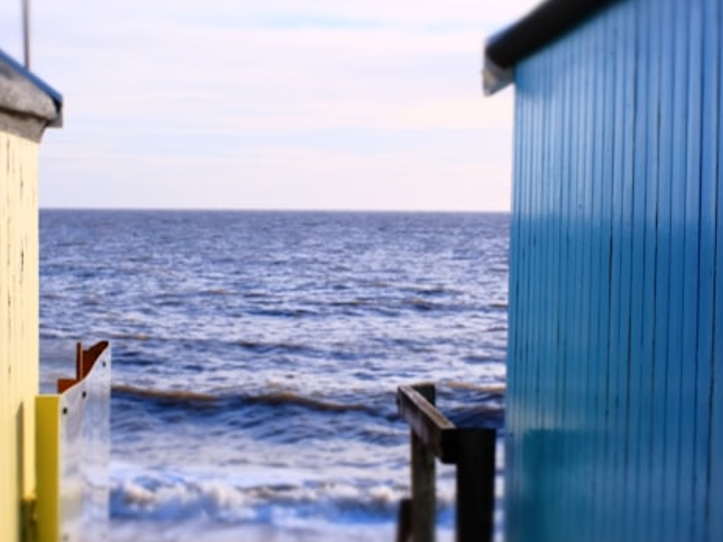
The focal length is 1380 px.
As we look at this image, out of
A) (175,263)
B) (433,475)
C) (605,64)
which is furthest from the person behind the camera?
(175,263)

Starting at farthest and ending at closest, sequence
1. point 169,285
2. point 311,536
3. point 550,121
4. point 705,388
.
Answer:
point 169,285 → point 311,536 → point 550,121 → point 705,388

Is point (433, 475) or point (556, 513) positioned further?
point (433, 475)

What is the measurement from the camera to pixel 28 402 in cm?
659

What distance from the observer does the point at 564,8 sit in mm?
4669

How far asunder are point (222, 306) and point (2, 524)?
36415 millimetres

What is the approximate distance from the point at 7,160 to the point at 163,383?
22084 millimetres

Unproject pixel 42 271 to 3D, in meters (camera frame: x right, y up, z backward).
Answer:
(-12.66, 0.00, -54.54)

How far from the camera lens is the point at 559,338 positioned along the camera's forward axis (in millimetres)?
5206

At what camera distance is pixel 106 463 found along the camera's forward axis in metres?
8.00

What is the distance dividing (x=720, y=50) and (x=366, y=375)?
26.7 metres

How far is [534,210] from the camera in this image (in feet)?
18.9

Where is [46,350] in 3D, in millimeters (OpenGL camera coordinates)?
(-7041, -1778, -30630)

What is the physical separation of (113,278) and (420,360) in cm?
2188

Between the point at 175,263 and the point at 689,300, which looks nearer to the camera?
the point at 689,300

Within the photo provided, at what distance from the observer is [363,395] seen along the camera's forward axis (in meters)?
26.9

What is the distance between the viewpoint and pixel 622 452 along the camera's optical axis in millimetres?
4151

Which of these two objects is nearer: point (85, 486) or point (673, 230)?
point (673, 230)

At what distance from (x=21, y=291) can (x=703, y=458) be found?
4050mm

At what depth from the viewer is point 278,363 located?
102 feet

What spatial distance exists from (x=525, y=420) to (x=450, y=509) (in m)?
11.0

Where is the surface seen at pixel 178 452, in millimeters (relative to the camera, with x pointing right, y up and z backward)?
(-2805, -2780, -21136)

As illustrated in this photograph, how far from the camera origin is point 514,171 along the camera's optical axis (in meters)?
6.18
